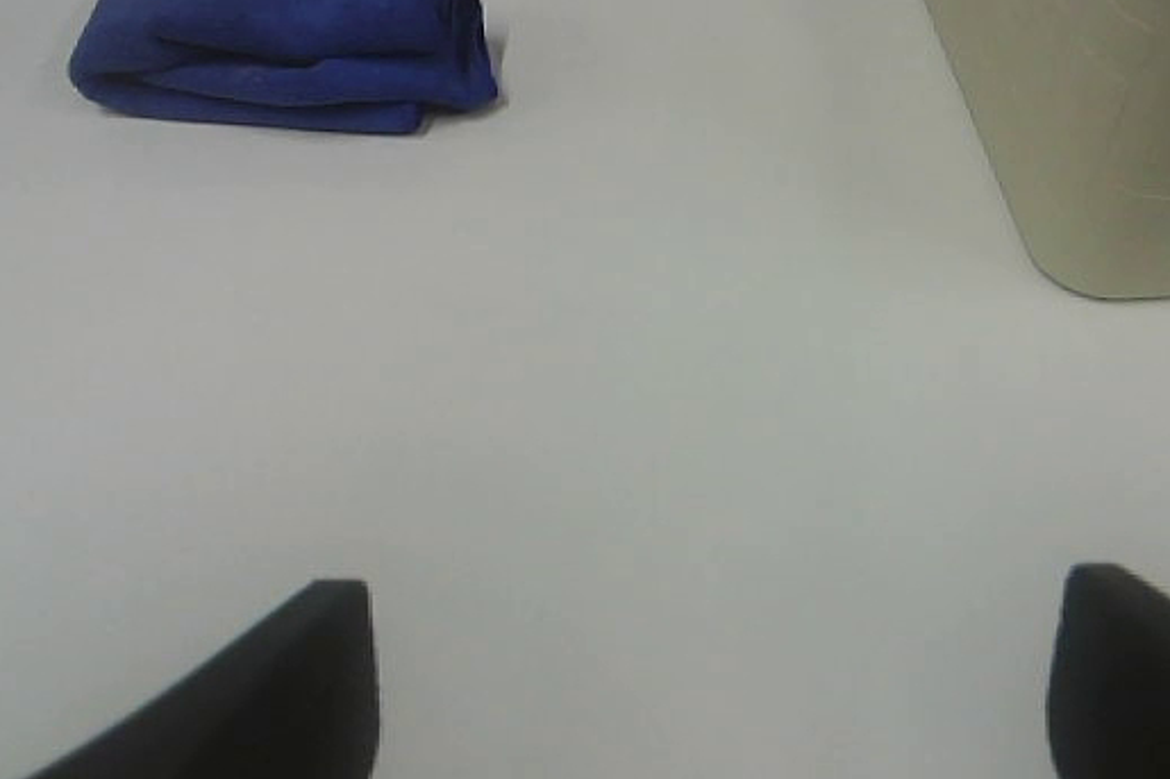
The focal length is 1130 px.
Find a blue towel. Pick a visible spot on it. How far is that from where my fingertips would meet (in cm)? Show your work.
Where the fingertips would meet: pixel (709, 655), depth ≈ 12.0 cm
Blue towel: pixel (203, 30), depth ≈ 49.9 cm
Forward = object depth - fingertip depth = 49.9 - 12.0 = 37.9 cm
Right of the fingertips ≈ -21.9 cm
Down from the fingertips ≈ -17.5 cm
Straight-line distance = sqrt(forward^2 + right^2 + down^2) = sqrt(37.9^2 + (-21.9)^2 + (-17.5)^2) = 47.1 cm
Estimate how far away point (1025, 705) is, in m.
0.357
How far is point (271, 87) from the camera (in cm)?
50.5
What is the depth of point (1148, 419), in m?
0.424
